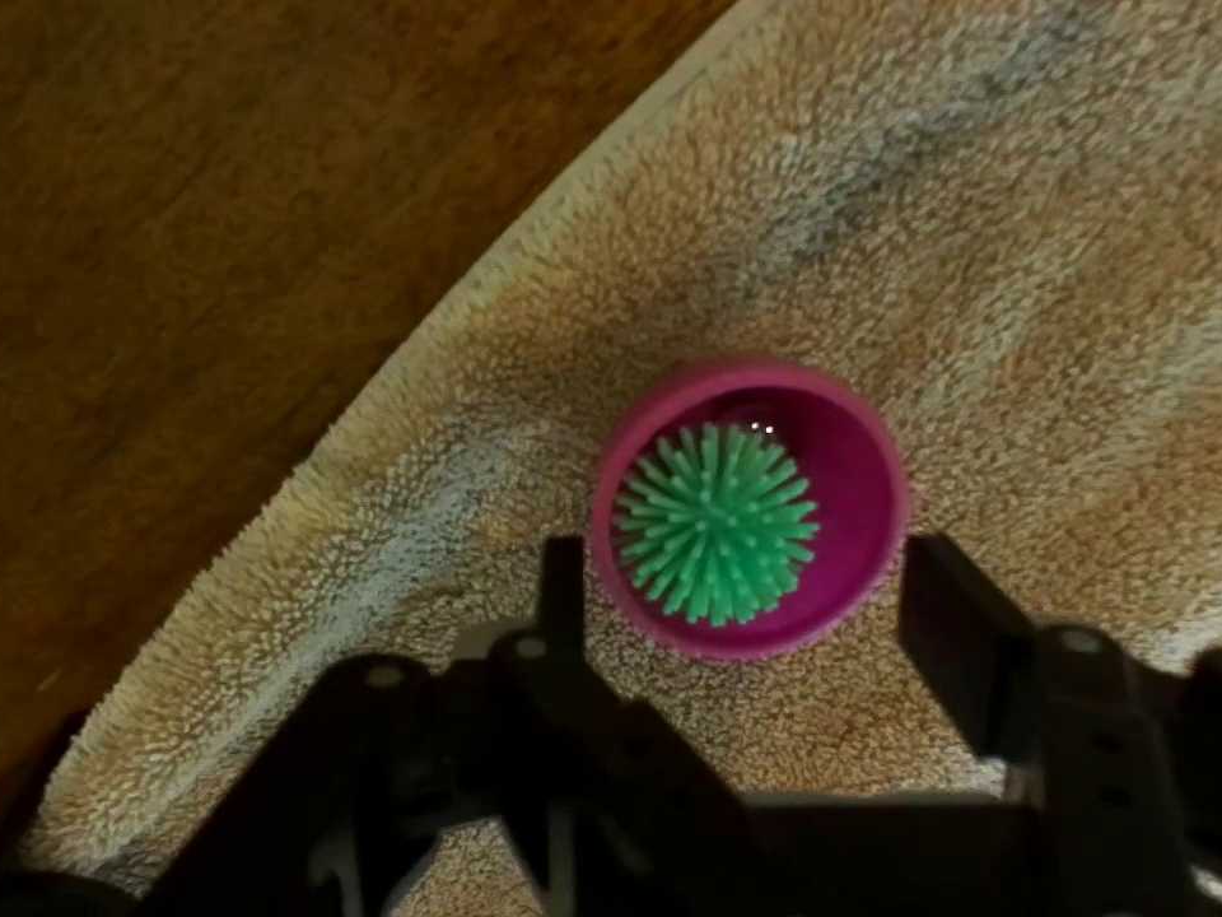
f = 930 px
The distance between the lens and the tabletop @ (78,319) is 7.3 in.
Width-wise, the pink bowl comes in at 2.3 in.
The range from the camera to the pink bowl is 6.9 in.
